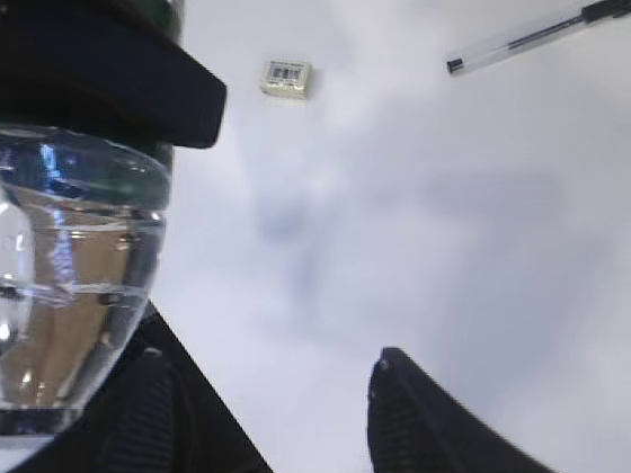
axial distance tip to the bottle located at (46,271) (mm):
18
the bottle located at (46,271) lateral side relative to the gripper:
left
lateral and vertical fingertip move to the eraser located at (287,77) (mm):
20 right and 24 up
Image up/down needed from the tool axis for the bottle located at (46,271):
up
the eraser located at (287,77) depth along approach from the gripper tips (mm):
295
